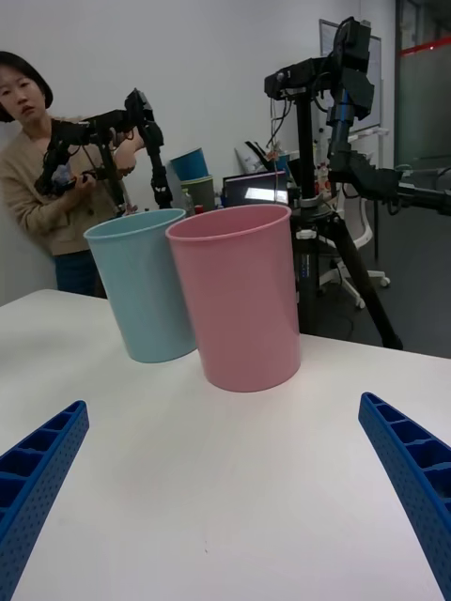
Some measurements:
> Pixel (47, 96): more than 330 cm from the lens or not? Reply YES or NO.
NO
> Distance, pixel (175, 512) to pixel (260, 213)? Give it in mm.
roughly 385 mm
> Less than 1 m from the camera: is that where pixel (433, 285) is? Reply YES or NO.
NO
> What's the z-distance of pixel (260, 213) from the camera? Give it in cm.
roughly 52.6 cm
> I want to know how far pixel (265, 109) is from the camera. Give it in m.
roughly 2.806 m
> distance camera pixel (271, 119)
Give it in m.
roughly 2.831 m
